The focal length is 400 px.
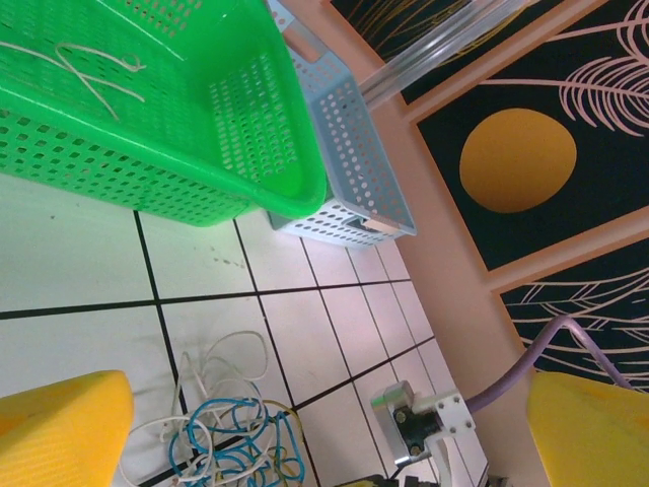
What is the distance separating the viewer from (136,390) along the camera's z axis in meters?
0.228

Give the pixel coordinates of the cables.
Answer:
(218, 436)

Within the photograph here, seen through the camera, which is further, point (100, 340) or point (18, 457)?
point (100, 340)

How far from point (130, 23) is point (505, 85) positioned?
23.40 inches

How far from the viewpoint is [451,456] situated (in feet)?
1.688

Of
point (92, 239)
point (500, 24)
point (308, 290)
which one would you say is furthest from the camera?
point (500, 24)

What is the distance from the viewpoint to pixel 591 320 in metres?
0.604

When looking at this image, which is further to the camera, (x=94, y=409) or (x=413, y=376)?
(x=413, y=376)

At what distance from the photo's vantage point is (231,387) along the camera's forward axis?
0.929 feet

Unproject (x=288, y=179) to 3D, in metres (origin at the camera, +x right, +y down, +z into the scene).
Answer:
(-0.027, -0.053, 0.321)

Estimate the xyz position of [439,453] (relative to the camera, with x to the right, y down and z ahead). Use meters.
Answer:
(0.066, 0.117, 0.225)

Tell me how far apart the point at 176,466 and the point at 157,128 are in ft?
0.823

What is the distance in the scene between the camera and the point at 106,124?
164 millimetres

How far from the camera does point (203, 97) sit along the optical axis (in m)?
0.393

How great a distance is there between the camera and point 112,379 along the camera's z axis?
0.087 meters

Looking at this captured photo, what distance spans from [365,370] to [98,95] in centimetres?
35.5

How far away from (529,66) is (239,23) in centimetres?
52.2

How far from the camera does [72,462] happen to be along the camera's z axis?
7.4cm
